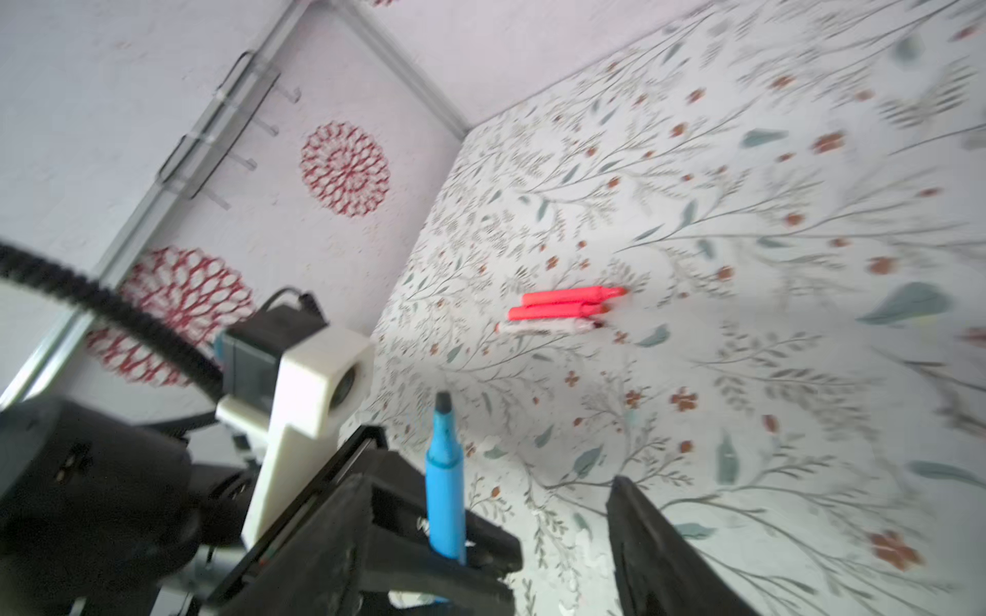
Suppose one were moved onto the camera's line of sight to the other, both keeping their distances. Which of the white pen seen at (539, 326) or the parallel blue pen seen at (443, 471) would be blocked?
The white pen.

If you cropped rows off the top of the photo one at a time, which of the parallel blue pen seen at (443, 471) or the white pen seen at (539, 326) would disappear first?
The white pen.

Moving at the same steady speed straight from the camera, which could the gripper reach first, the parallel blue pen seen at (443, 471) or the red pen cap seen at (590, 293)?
The parallel blue pen.

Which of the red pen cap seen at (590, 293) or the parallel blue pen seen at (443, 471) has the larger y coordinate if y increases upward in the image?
The red pen cap.

